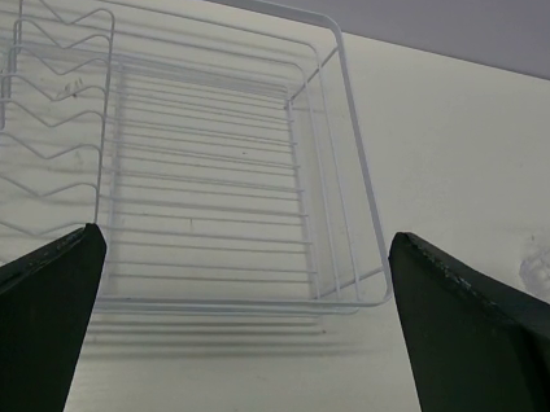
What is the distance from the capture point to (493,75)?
78.6cm

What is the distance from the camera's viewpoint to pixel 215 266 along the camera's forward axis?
47.8 centimetres

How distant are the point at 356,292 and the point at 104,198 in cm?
26.1

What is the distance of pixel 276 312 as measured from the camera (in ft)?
1.567

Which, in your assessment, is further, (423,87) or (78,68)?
(423,87)

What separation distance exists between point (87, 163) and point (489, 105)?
1.883ft

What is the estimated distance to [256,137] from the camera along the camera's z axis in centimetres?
56.0

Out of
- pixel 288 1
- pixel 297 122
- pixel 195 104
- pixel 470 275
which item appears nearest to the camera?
pixel 470 275

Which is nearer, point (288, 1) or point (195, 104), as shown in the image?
point (195, 104)

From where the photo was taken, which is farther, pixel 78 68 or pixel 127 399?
pixel 78 68

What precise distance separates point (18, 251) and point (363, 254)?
332 millimetres

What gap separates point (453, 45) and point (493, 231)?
0.966 ft

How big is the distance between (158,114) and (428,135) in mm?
353

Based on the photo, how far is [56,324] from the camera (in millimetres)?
119

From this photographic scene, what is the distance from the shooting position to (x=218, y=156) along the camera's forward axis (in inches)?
21.02

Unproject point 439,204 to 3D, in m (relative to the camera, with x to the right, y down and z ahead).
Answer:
(0.198, -0.003, 0.618)

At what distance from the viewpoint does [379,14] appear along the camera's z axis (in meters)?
0.682

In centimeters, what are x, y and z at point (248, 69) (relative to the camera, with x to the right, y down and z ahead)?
(-3.2, -16.6, 60.7)

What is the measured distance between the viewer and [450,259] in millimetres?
121

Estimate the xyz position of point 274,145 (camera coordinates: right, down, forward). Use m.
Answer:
(-0.001, -0.068, 0.568)

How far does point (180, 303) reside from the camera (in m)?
0.450

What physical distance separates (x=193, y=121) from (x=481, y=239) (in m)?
0.369

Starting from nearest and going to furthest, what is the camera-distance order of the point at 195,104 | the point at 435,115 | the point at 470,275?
the point at 470,275, the point at 195,104, the point at 435,115
